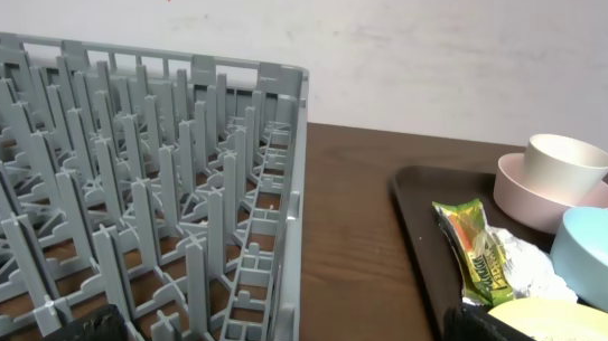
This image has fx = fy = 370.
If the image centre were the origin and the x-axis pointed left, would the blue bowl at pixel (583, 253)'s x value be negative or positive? Negative
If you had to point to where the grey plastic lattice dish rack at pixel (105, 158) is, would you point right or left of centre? Left
